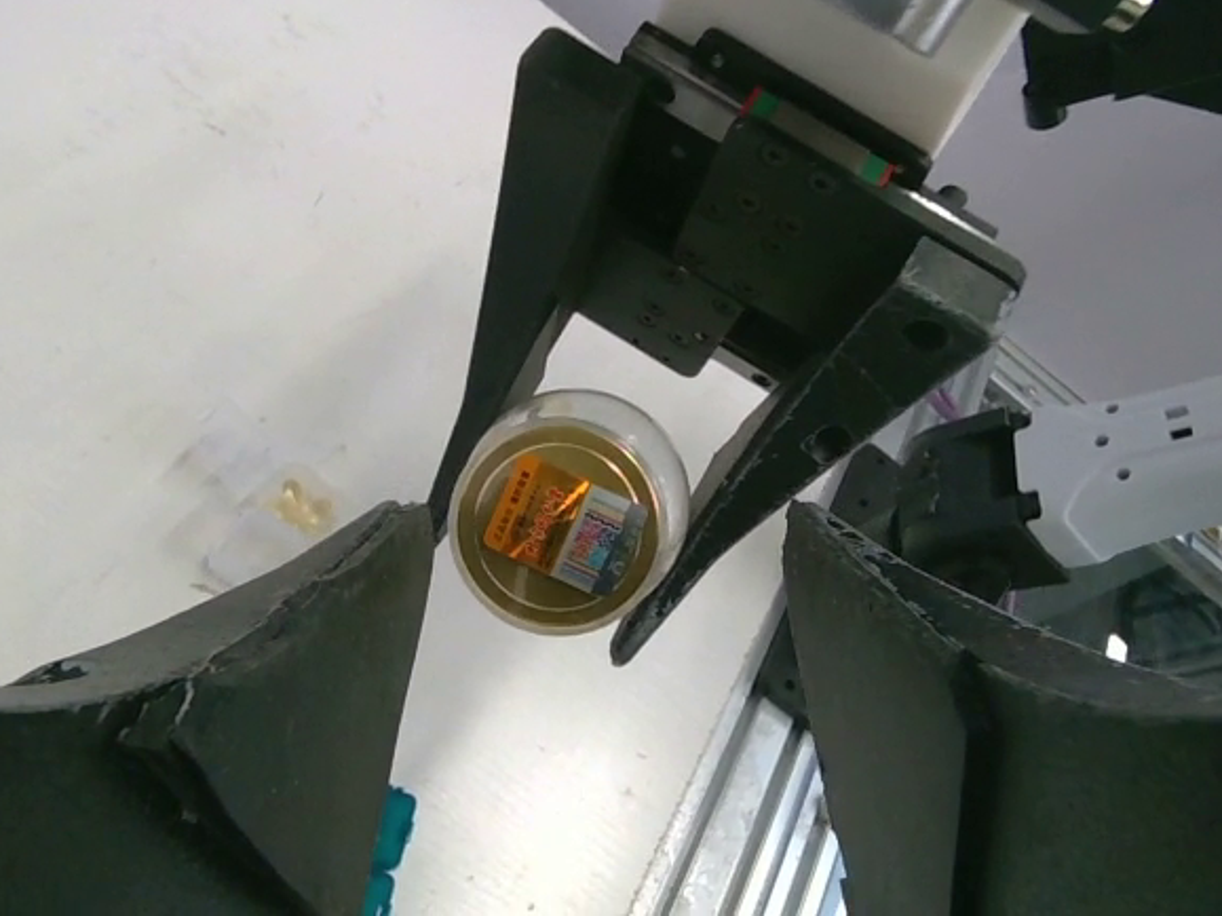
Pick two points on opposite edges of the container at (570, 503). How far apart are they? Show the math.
Actual size: about 4.1 cm
Opposite edges: (488, 432), (647, 591)
Apparent size = sqrt((647 - 488)^2 + (591 - 432)^2) = 225 px
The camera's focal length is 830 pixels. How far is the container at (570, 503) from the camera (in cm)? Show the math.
Depth = focal length * actual size / apparent size = 830 * 4.1 / 225 = 15.1 cm
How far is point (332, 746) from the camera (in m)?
0.098
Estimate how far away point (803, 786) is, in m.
0.432
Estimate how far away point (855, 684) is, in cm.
10.3
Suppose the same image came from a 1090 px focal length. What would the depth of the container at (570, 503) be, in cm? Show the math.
Depth = focal length * actual size / apparent size = 1090 * 4.1 / 225 = 19.9 cm
